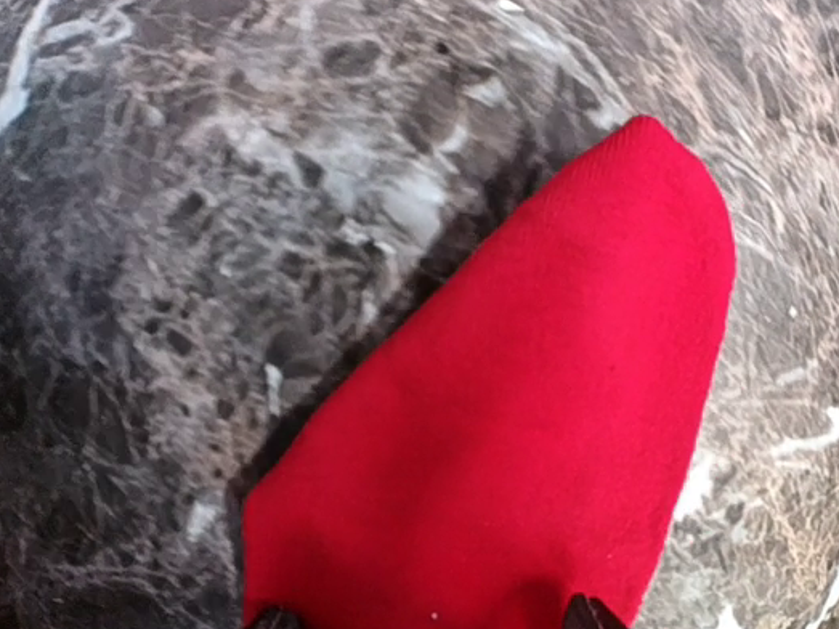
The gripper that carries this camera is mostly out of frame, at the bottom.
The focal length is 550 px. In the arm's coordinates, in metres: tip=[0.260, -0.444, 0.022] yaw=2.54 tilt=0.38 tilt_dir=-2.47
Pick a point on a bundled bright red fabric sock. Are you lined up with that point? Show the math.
Bundled bright red fabric sock: at (491, 472)
Going straight down, the gripper lands at: (431, 624)
Error right in the picture ≈ 0.010 m
Error up in the picture ≈ 0.029 m
Picture right, in the arm's axes = (cos(yaw), sin(yaw)) = (cos(2.54), sin(2.54)) = (-0.824, 0.566)
Picture up, in the arm's axes = (-sin(yaw), cos(yaw)) = (-0.566, -0.824)
Move = error right · picture right + error up · picture up = 0.010 · (-0.824, 0.566) + 0.029 · (-0.566, -0.824) = (-0.025, -0.018) m
Goal = tip + move = (0.260, -0.444) + (-0.025, -0.018) = (0.235, -0.462) m
Distance to move = √((-0.025)² + (-0.018)²) = 0.031 m
Lined up (within 0.02 m)? 0.031 ≥ 0.02, so no
